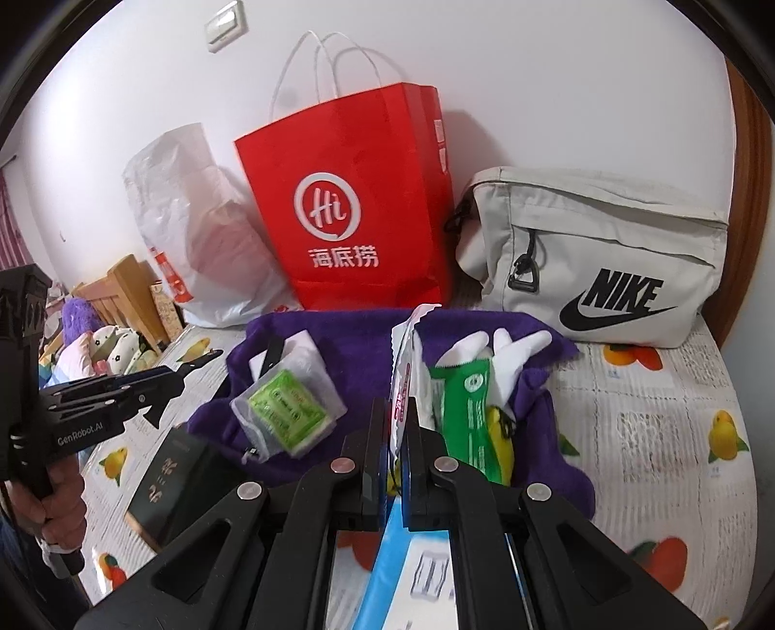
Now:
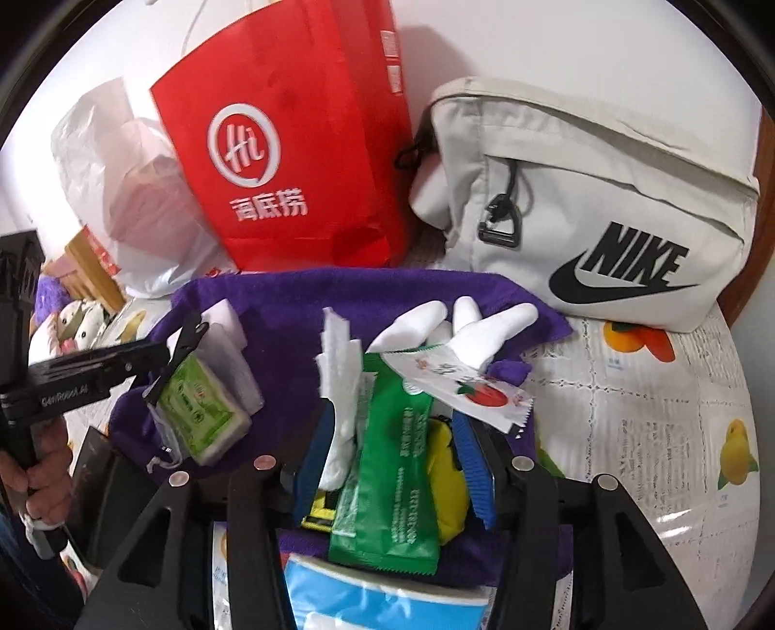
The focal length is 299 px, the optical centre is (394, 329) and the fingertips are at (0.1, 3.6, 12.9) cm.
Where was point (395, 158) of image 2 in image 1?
[444, 224]
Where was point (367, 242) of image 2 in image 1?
[425, 290]
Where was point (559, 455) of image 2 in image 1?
[574, 438]
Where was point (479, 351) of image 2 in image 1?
[512, 363]
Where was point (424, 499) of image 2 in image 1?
[488, 454]
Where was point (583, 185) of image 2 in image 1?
[581, 244]
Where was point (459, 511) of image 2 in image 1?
[509, 466]
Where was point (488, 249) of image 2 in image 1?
[515, 294]
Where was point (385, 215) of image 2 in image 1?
[439, 270]
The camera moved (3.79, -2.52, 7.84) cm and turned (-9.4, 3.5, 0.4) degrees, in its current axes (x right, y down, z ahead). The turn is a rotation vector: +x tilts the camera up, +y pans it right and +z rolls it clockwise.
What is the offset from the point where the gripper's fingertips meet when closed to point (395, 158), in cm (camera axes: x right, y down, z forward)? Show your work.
In image 1: (444, 224)
Lens distortion: too large to triangulate
Estimated depth: about 23.3 cm
Right of the camera: about 0.1 cm
Down from the camera: about -15.2 cm
From the fingertips = (right, down, depth) - fingertips = (0.1, -15.2, 23.3) - (0.1, 3.6, 12.9) = (0.0, -18.8, 10.4) cm
Would closing now pinch that exact spot? no
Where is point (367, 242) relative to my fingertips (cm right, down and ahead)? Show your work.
In image 1: (425, 290)
Lens distortion: small
Without the rotation = (425, 290) rotated by (9.4, -3.5, -0.4) degrees = (407, 239)
Shift in x = 407 - 367 = 40 px
Pixels from centre = 407 - 394 = 13 px
Depth = (focal length * move right - pixels from centre * move ahead) / shift = (299 * 3.79 - 13 * 7.84) / 40 = (1133.21 - 101.92) / 40 = 1031.29 / 40 = 25.8 cm
Right of the camera: about -2.3 cm
Down from the camera: about -7.8 cm
From the fingertips = (right, down, depth) - fingertips = (-2.3, -7.8, 25.8) - (0.1, 3.6, 12.9) = (-2.4, -11.4, 12.9) cm
Would closing now pinch that exact spot? no
